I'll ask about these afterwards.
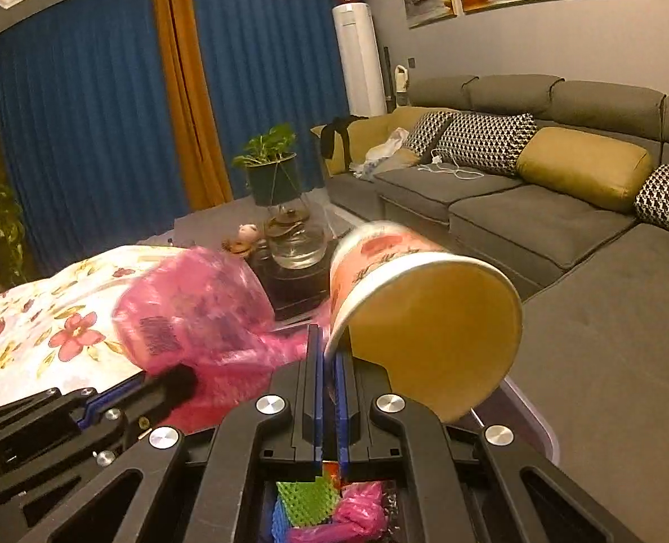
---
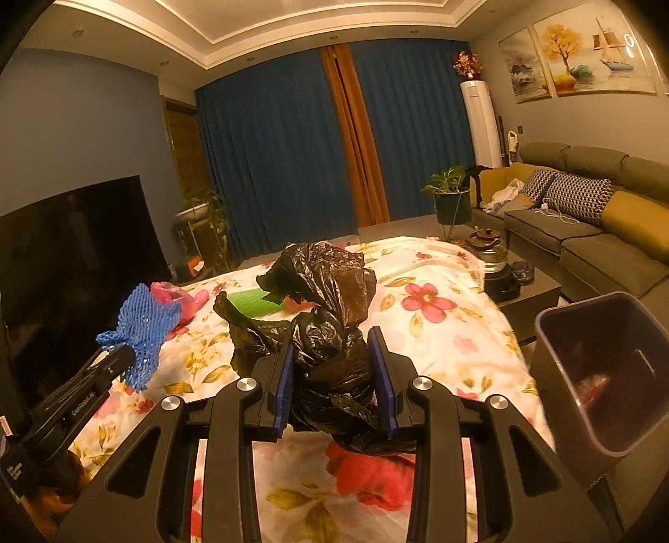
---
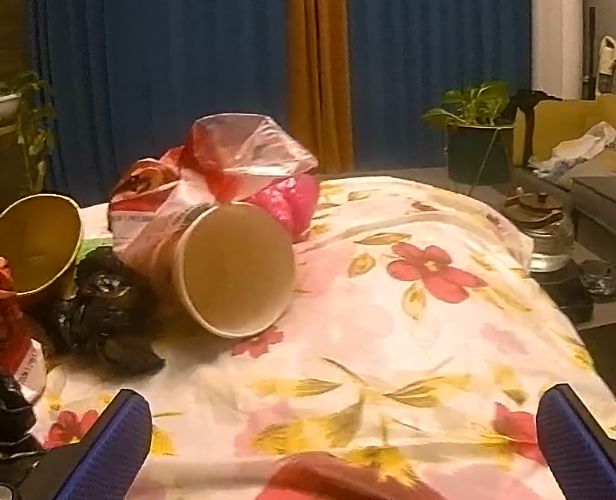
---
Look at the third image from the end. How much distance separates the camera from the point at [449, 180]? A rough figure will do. The camera is 1.6 meters from the point at [449, 180].
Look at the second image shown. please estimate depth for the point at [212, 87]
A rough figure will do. 2.4 meters or so.
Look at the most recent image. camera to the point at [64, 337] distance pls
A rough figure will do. About 0.3 meters from the camera.
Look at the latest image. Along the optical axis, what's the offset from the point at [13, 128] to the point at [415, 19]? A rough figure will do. The point at [415, 19] is 1.1 meters farther back.
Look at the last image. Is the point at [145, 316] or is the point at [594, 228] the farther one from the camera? It's the point at [594, 228].
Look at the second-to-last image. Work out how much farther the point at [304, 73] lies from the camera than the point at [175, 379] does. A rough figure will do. I'd say 2.1 meters.
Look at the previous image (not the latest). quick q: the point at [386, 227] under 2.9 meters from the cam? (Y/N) Y.
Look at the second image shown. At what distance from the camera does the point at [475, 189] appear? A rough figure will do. Around 2.2 meters.
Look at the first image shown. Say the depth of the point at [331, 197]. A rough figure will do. It's roughly 2.6 meters from the lens.
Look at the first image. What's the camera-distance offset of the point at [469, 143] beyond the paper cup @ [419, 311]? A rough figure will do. The gap is 1.6 meters.
